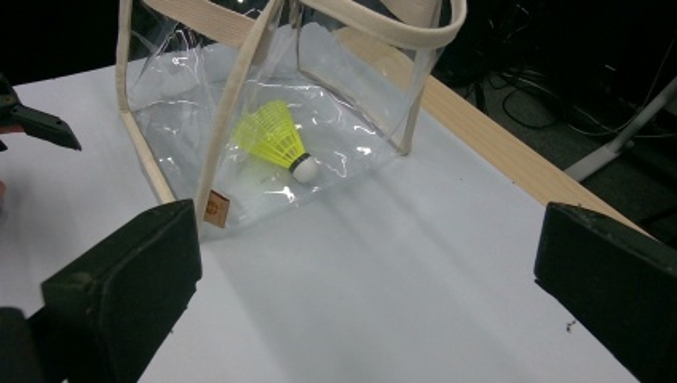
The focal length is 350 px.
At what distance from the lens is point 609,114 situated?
5.030ft

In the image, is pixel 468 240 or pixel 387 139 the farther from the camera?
pixel 387 139

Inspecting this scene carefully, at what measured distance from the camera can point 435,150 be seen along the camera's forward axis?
0.397m

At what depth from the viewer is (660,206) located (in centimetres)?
123.8

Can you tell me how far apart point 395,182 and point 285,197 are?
114 mm

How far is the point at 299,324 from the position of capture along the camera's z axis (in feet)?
0.854

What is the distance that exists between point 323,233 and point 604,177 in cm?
142.8

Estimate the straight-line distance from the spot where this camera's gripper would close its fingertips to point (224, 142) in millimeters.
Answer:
169

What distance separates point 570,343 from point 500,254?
0.084 metres

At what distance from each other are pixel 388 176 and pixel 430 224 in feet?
0.223

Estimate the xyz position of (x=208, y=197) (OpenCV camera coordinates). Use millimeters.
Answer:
(-100, 5, 267)

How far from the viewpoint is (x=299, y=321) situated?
26.2 cm

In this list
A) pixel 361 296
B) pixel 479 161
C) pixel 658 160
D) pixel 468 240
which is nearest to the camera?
pixel 361 296

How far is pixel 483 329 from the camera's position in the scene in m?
0.271

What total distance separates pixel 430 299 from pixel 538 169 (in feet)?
0.816

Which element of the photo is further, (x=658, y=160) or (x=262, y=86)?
(x=658, y=160)

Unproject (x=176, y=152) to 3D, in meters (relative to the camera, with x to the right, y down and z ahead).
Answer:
(-0.164, -0.039, 0.351)

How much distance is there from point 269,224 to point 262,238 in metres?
0.016

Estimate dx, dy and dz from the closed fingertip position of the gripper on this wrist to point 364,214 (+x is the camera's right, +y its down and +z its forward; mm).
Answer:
(17, 16, 218)

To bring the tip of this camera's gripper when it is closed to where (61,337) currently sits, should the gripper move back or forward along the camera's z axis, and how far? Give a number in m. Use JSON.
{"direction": "back", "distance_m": 0.059}

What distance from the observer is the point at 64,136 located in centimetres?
24.3

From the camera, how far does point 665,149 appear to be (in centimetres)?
144.1

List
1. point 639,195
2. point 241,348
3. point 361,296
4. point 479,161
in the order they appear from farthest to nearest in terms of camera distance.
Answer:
1. point 639,195
2. point 479,161
3. point 361,296
4. point 241,348

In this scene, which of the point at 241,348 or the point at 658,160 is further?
the point at 658,160

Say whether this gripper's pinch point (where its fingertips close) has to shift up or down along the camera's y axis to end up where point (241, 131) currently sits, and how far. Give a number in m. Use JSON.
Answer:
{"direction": "up", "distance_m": 0.065}

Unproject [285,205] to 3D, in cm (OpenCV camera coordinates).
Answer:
(-5.0, 1.3, 32.9)

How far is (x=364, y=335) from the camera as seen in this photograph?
26.0cm
